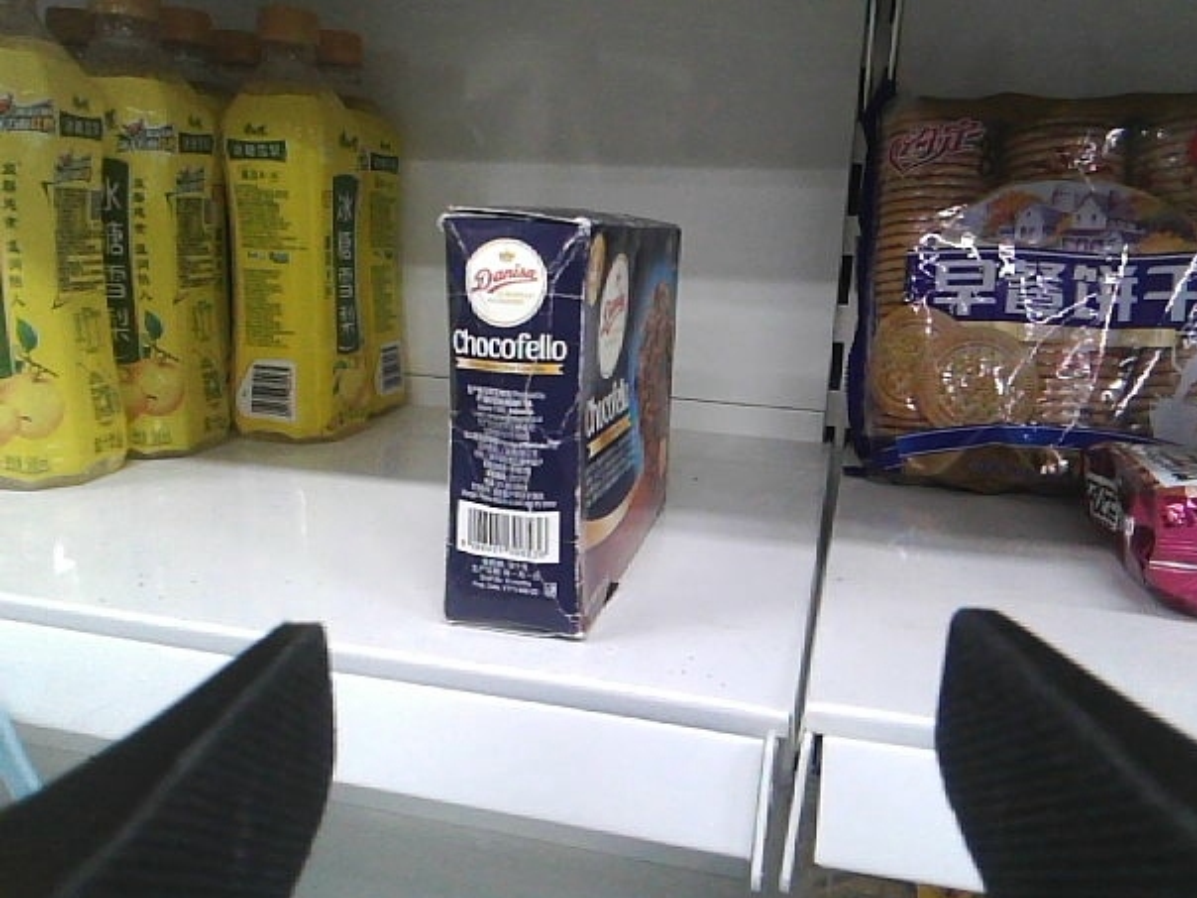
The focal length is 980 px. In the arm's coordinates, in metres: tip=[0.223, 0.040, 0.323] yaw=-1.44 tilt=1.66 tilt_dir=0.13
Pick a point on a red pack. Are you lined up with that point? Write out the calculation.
Red pack: at (1190, 524)
Spot straight below the gripper: below the picture
Gap right in the picture ~ 0.172 m
Gap up in the picture ~ 0.173 m
Picture right, in the arm's axes = (cos(yaw), sin(yaw)) = (cos(-1.44), sin(-1.44)) = (0.130, -0.991)
Picture up, in the arm's axes = (-sin(yaw), cos(yaw)) = (0.991, 0.130)
Move = gap right * picture right + gap up * picture up = 0.172 * (0.130, -0.991) + 0.173 * (0.991, 0.130) = (0.194, -0.148) m
Goal = tip + move = (0.223, 0.040) + (0.194, -0.148) = (0.417, -0.108) m
Length of the move = sqrt(0.194**2 + (-0.148)**2) = 0.244 m
Lined up (within 0.02 m)? 0.244 >= 0.02, so no
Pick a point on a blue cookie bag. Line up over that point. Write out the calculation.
Blue cookie bag: at (1051, 298)
Spot straight below the gripper: below the picture
Gap right in the picture ~ 0.191 m
Gap up in the picture ~ 0.334 m
Picture right, in the arm's axes = (cos(yaw), sin(yaw)) = (cos(-1.44), sin(-1.44)) = (0.130, -0.991)
Picture up, in the arm's axes = (-sin(yaw), cos(yaw)) = (0.991, 0.130)
Move = gap right * picture right + gap up * picture up = 0.191 * (0.130, -0.991) + 0.334 * (0.991, 0.130) = (0.356, -0.146) m
Goal = tip + move = (0.223, 0.040) + (0.356, -0.146) = (0.579, -0.106) m
Length of the move = sqrt(0.356**2 + (-0.146)**2) = 0.385 m
Lined up to begin with (within 0.02 m)? 0.385 >= 0.02, so no
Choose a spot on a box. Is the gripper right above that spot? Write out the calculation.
Box: at (555, 415)
Spot straight below the gripper: below the picture
Gap right in the picture ~ -0.019 m
Gap up in the picture ~ 0.155 m
Picture right, in the arm's axes = (cos(yaw), sin(yaw)) = (cos(-1.44), sin(-1.44)) = (0.130, -0.991)
Picture up, in the arm's axes = (-sin(yaw), cos(yaw)) = (0.991, 0.130)
Move = gap right * picture right + gap up * picture up = -0.019 * (0.130, -0.991) + 0.155 * (0.991, 0.130) = (0.151, 0.039) m
Goal = tip + move = (0.223, 0.040) + (0.151, 0.039) = (0.374, 0.079) m
Length of the move = sqrt(0.151**2 + 0.039**2) = 0.156 m
Lined up (within 0.02 m)? 0.156 >= 0.02, so no
